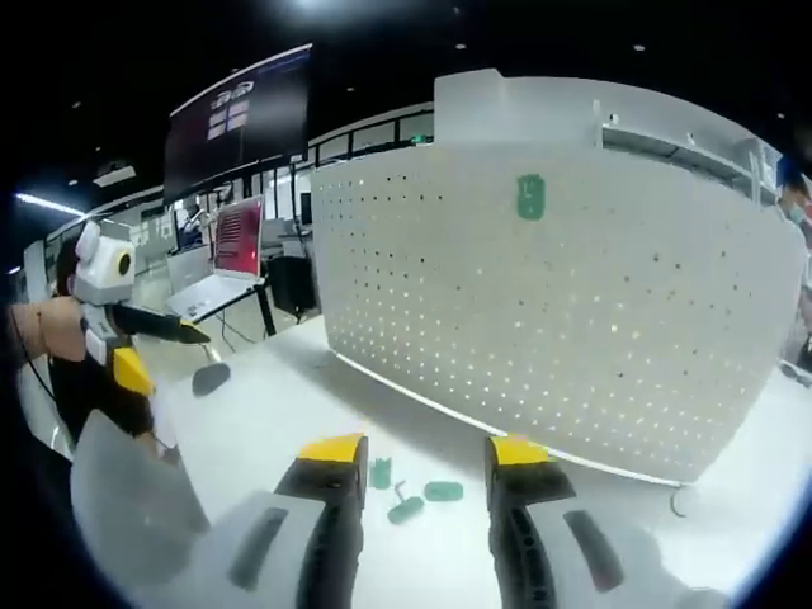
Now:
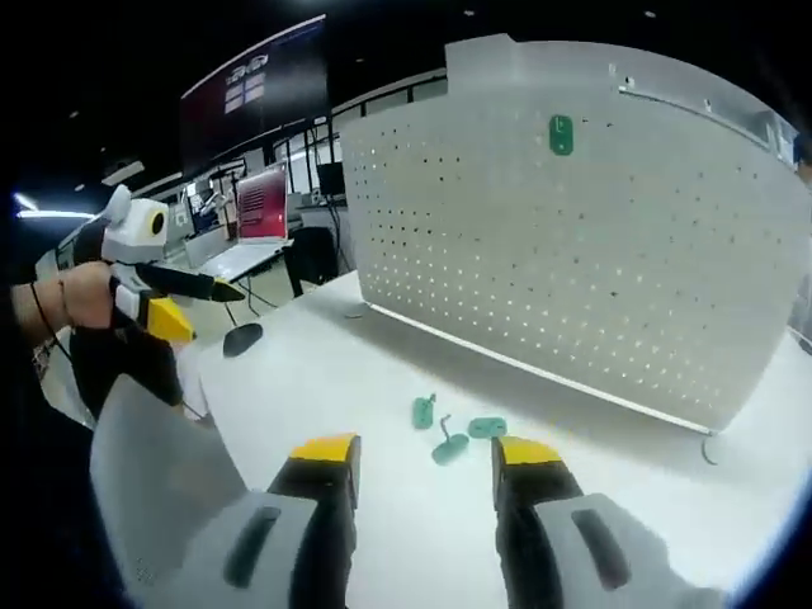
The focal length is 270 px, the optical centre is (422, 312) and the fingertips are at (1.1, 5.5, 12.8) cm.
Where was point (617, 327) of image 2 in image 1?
[589, 379]
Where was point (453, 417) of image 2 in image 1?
[408, 482]
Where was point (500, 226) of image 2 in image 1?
[466, 284]
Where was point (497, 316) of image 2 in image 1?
[459, 373]
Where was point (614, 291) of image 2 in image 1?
[586, 342]
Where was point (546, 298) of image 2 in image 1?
[511, 350]
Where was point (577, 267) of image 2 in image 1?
[545, 322]
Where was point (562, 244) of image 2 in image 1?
[530, 300]
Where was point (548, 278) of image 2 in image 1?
[514, 329]
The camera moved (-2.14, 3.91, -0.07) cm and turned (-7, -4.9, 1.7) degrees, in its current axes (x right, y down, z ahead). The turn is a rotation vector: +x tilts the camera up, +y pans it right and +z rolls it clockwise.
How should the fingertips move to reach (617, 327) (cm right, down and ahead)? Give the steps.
In image 1: (589, 379)
Lens distortion: too large to triangulate
Estimated depth ~ 25.6 cm
Right of the camera ~ 22.9 cm
Down from the camera ~ 1.9 cm
From the fingertips = (right, down, depth) - fingertips = (22.9, 1.9, 25.6) - (1.1, 5.5, 12.8) = (21.8, -3.6, 12.8) cm
Would closing now pinch that exact spot? no
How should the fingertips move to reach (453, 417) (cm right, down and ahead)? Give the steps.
In image 1: (408, 482)
Lens distortion: too large to triangulate
Estimated depth ~ 31.3 cm
Right of the camera ~ 3.9 cm
Down from the camera ~ 13.0 cm
From the fingertips = (right, down, depth) - fingertips = (3.9, 13.0, 31.3) - (1.1, 5.5, 12.8) = (2.8, 7.5, 18.5) cm
Would closing now pinch that exact spot? no
